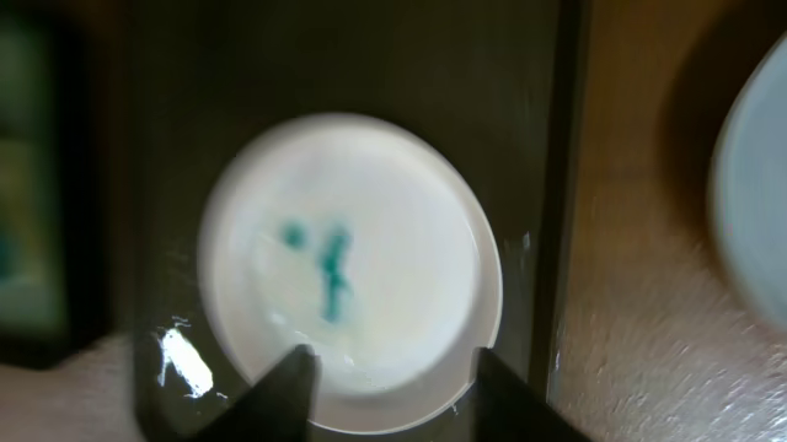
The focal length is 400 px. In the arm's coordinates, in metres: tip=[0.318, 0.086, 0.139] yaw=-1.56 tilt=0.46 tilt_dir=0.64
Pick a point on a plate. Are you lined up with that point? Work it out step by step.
Plate: pixel (357, 247)
Where the gripper would land: (459, 267)
Offset right in the picture ≈ -0.062 m
Offset up in the picture ≈ 0.009 m
Picture right, in the arm's axes = (cos(yaw), sin(yaw)) = (cos(-1.56), sin(-1.56)) = (0.011, -1.000)
Picture up, in the arm's axes = (-sin(yaw), cos(yaw)) = (1.000, 0.011)
Move = offset right × picture right + offset up × picture up = -0.062 × (0.011, -1.000) + 0.009 × (1.000, 0.011) = (0.008, 0.062) m
Goal = tip + move = (0.318, 0.086) + (0.008, 0.062) = (0.326, 0.148) m
Distance to move = √(0.008² + 0.062²) = 0.063 m
Lined up (within 0.02 m)? 0.063 ≥ 0.02, so no
